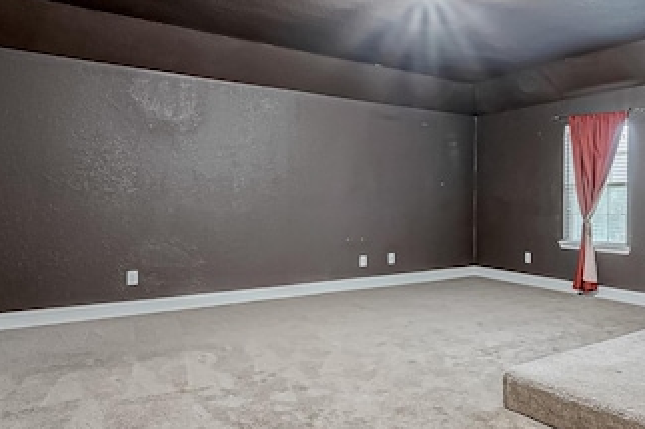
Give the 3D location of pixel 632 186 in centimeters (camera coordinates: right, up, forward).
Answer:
(325, 29, 527)

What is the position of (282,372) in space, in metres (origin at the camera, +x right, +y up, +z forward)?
(-0.20, -0.97, 3.61)

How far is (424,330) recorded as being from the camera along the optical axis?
4498 millimetres

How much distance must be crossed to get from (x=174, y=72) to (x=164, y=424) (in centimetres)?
373

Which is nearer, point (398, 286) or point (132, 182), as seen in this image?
point (132, 182)

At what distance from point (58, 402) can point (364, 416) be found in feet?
5.34

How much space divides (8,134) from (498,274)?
17.8ft

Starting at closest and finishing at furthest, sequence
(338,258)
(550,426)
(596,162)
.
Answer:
(550,426) → (596,162) → (338,258)

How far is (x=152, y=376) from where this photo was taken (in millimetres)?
3665

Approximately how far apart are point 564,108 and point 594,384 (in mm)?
4442

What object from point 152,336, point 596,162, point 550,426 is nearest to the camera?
point 550,426

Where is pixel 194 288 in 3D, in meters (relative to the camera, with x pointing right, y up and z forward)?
(-1.17, -0.71, 5.88)

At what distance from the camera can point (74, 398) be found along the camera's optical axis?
3361 mm

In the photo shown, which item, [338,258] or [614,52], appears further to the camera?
[338,258]

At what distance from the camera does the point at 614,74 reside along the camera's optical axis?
204 inches

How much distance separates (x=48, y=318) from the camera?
17.4 feet

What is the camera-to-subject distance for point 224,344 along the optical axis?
4347 millimetres

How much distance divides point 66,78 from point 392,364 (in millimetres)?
3817

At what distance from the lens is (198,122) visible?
19.2ft

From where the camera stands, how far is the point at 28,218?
5259mm

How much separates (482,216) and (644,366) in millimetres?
4795

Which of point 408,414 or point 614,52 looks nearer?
point 408,414

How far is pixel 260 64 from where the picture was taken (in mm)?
5734
